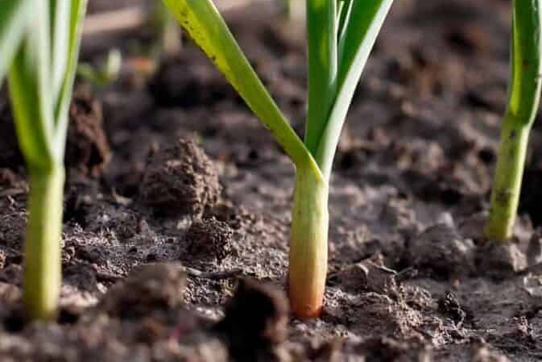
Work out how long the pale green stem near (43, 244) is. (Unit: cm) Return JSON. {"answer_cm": 3.8}
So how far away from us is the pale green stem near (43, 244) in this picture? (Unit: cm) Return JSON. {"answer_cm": 45.7}
